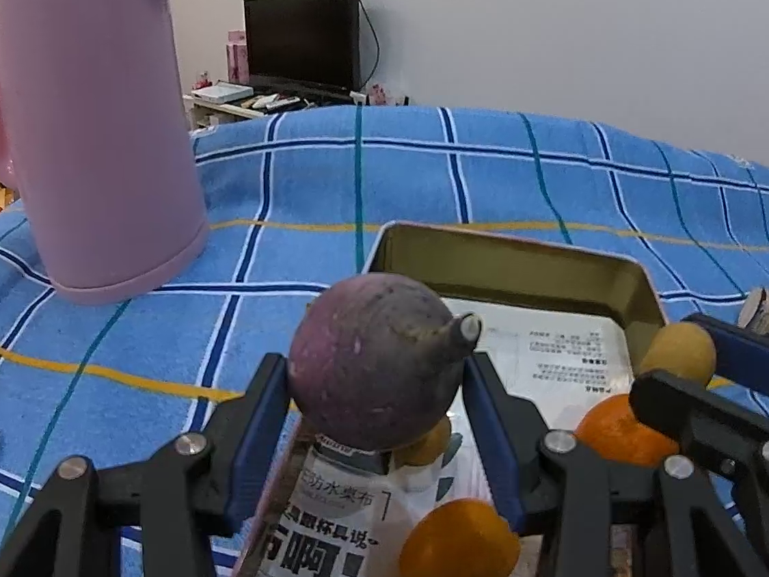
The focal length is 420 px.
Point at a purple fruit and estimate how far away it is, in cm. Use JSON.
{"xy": [378, 351], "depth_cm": 9.7}
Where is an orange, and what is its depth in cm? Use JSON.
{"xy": [461, 549], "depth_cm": 9.9}
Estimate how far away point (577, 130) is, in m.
0.356
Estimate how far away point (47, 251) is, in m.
0.212
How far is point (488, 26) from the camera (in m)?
1.290
